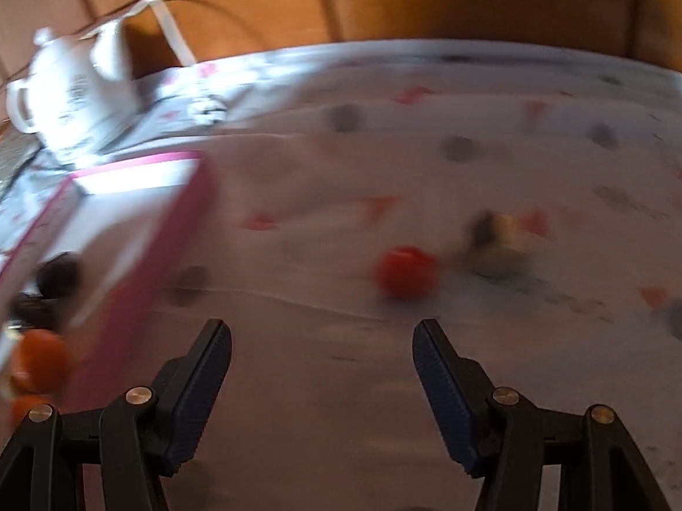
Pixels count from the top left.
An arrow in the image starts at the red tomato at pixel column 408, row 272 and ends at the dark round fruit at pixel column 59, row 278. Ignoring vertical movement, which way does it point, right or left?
Left.
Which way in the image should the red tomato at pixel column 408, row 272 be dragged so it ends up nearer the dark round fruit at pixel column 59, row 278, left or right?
Left.
